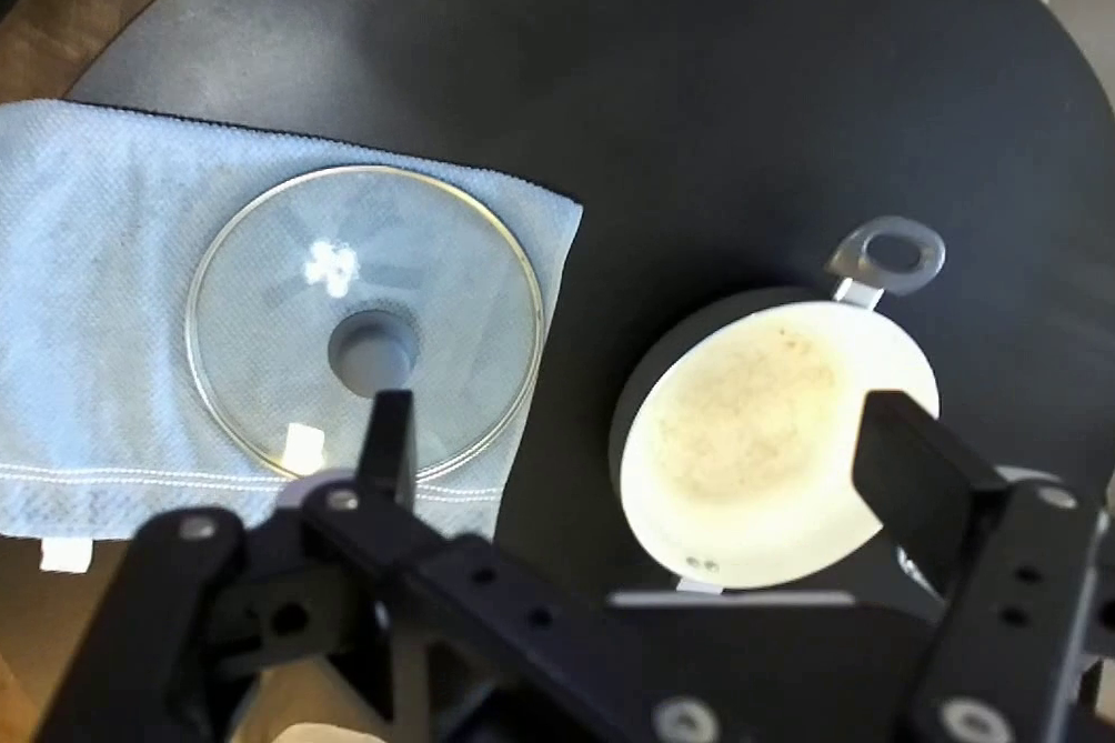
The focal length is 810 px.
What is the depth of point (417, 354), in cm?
59.1
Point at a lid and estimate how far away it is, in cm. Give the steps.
Position in the image: (365, 291)
Edges: (187, 313), (541, 328)
Apparent span = sqrt((541 - 187)^2 + (328 - 313)^2) = 354 px
True span ≈ 26.4 cm
Distance = focal length * true span / apparent span = 810 * 26.4 / 354 = 60.4 cm
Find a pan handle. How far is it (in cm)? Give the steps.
Position in the image: (869, 278)
Edges: (868, 222), (899, 295)
Apparent span = sqrt((899 - 868)^2 + (295 - 222)^2) = 79 px
True span ≈ 6.1 cm
Distance = focal length * true span / apparent span = 810 * 6.1 / 79 = 62.5 cm
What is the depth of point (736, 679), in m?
0.085
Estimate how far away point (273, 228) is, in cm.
57.6
